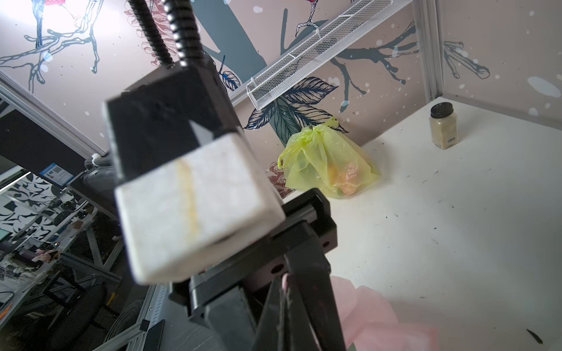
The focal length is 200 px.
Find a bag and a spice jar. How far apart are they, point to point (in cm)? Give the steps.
Bag: pixel (323, 161), depth: about 55.4 cm
Spice jar: pixel (443, 117), depth: about 46.6 cm
Offset in the image plane: about 28.3 cm
Depth offset = 55.4 - 46.6 = 8.8 cm
Total distance = sqrt(offset in the image plane^2 + depth offset^2) = sqrt(28.3^2 + 8.8^2) = 29.6 cm
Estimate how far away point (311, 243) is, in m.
0.111
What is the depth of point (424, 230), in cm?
42.0
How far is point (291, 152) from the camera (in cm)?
51.1
